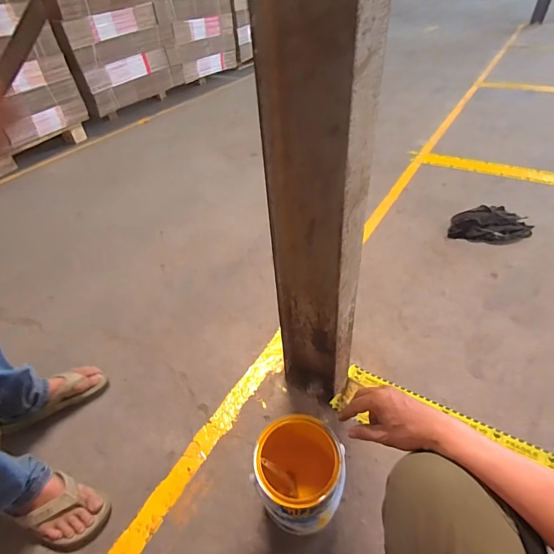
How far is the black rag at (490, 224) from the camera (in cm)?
136.2
